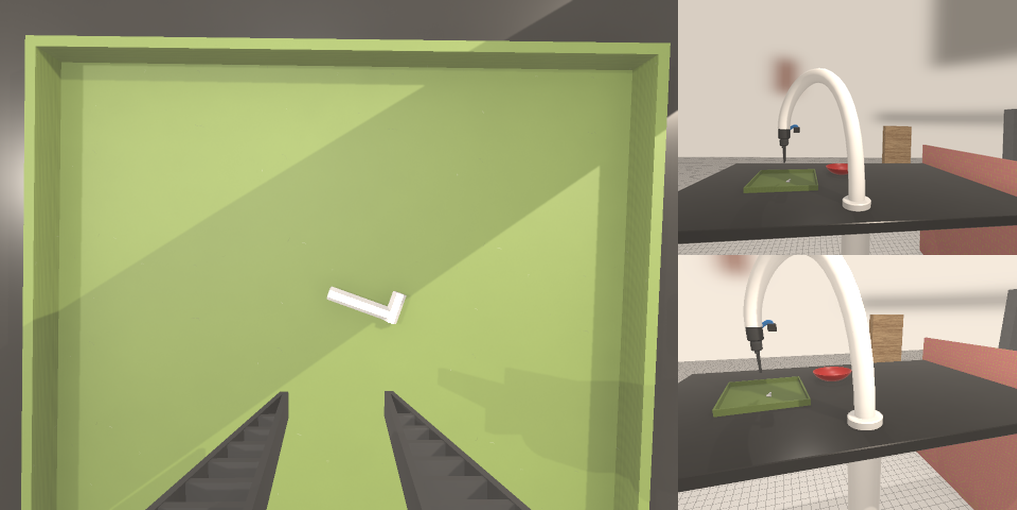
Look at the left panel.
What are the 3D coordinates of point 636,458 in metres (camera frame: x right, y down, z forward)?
(0.134, 0.092, 0.194)

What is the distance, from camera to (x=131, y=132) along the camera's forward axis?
212 millimetres

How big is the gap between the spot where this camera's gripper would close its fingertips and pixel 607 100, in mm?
190

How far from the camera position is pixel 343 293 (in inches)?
8.08

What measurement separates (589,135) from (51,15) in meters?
0.27

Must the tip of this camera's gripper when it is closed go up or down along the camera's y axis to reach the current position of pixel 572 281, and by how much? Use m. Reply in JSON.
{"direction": "up", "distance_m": 0.032}

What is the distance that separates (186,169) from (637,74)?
21.9 cm

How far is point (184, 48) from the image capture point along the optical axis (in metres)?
0.19

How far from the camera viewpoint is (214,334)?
213mm

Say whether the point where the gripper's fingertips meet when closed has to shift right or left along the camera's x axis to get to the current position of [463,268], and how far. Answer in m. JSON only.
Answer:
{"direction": "right", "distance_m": 0.061}

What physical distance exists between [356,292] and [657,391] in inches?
6.11

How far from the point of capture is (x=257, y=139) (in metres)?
0.21

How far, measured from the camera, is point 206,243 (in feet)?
0.70

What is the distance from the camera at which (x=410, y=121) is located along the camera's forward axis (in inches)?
8.17

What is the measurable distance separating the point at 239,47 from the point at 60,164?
0.11m

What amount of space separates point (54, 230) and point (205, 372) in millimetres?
101

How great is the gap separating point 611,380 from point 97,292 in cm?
25.7

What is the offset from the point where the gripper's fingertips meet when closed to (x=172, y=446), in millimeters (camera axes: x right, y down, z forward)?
(-83, 51, 86)

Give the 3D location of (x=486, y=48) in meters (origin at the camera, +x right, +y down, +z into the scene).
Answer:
(0.065, -0.090, 0.189)

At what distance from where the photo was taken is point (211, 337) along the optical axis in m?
0.21

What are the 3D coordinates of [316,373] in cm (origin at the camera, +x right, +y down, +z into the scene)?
(-1.1, 5.8, 21.2)

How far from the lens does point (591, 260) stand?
0.21m
